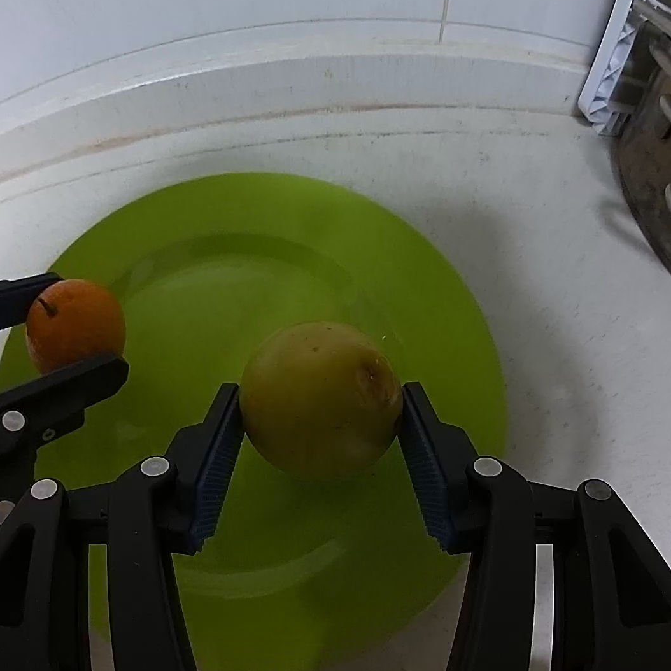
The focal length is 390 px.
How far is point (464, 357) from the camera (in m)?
0.14
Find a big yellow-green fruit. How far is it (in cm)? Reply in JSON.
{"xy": [320, 395], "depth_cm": 9.4}
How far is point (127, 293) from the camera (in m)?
0.17
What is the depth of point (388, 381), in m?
0.10
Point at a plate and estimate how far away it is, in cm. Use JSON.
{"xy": [306, 576], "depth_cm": 10.7}
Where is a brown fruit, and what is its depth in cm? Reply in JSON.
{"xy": [76, 320], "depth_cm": 11.2}
